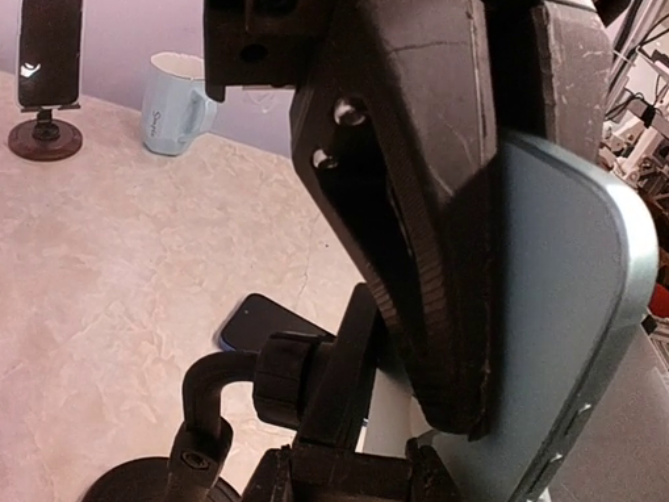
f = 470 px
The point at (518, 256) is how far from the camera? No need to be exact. approximately 7 cm
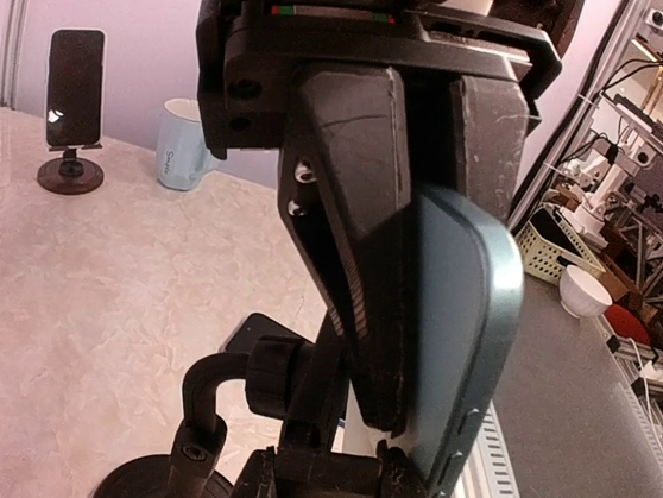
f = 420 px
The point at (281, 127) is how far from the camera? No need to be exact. approximately 12 cm
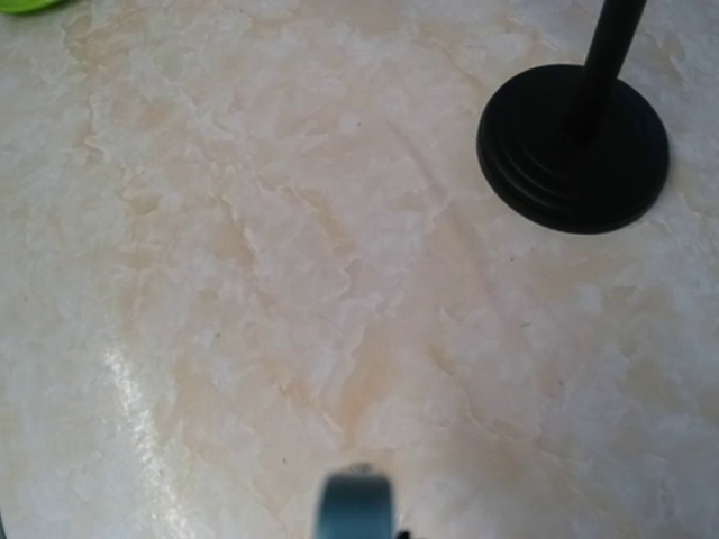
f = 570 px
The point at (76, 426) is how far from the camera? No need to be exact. approximately 29 cm
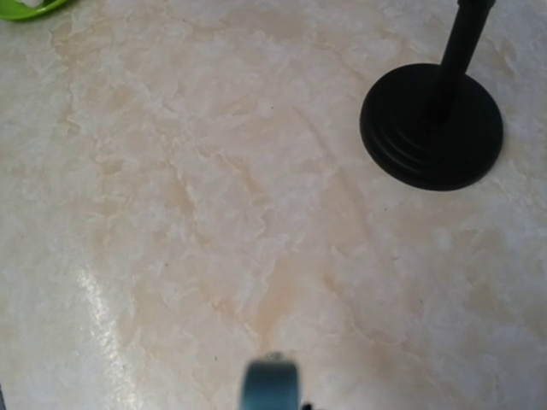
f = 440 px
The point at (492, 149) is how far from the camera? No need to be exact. approximately 30 cm
